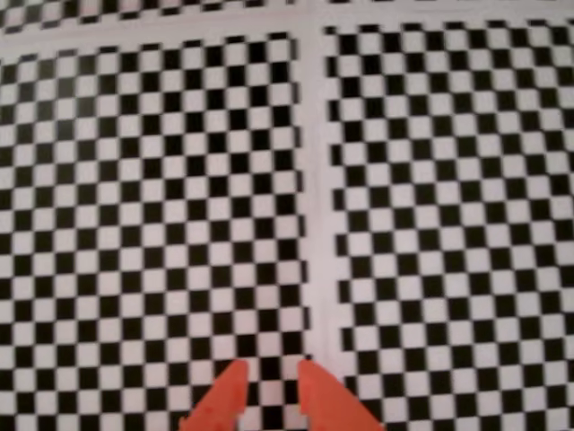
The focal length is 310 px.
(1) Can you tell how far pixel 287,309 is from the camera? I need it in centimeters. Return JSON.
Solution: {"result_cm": 8.8}
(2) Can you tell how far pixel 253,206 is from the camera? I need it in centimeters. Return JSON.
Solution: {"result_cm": 8.8}
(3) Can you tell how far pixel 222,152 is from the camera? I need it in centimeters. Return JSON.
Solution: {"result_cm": 8.9}
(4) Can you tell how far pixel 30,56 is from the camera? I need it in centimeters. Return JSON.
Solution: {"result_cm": 9.0}
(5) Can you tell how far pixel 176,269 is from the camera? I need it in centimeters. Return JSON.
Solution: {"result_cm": 8.8}
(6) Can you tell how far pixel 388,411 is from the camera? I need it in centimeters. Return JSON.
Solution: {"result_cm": 8.8}
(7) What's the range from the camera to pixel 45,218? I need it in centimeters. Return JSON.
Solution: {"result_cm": 8.8}
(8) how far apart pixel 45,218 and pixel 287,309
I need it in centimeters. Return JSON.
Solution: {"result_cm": 7.3}
